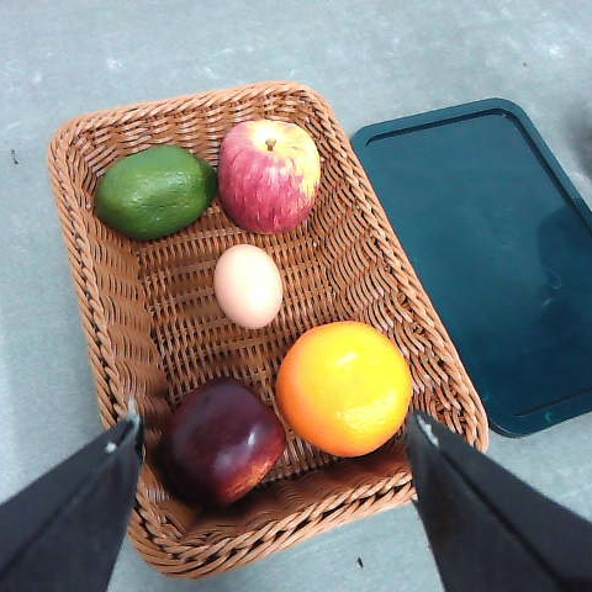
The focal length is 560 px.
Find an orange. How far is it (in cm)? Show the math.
Position in the image: (343, 381)
Edge pixels: (312, 443), (378, 331)
Apparent span = sqrt((378 - 312)**2 + (443 - 331)**2) = 130 px
Actual span ~ 7.3 cm
Depth = focal length * actual span / apparent span = 560 * 7.3 / 130 = 31.4 cm
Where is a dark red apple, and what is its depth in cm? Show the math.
Position in the image: (225, 438)
Edge pixels: (176, 492), (257, 398)
Apparent span = sqrt((257 - 176)**2 + (492 - 398)**2) = 124 px
Actual span ~ 6.3 cm
Depth = focal length * actual span / apparent span = 560 * 6.3 / 124 = 28.5 cm
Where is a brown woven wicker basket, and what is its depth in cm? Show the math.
Position in the image: (162, 338)
Edge pixels: (83, 323), (405, 255)
Apparent span = sqrt((405 - 83)**2 + (323 - 255)**2) = 329 px
Actual span ~ 19.7 cm
Depth = focal length * actual span / apparent span = 560 * 19.7 / 329 = 33.5 cm
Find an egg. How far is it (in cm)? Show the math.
Position in the image: (247, 280)
Edge pixels: (247, 244), (247, 328)
Apparent span = 328 - 244 = 84 px
Actual span ~ 5.5 cm
Depth = focal length * actual span / apparent span = 560 * 5.5 / 84 = 36.7 cm
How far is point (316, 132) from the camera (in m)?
0.41
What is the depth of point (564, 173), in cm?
46.8
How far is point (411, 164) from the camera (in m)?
0.46
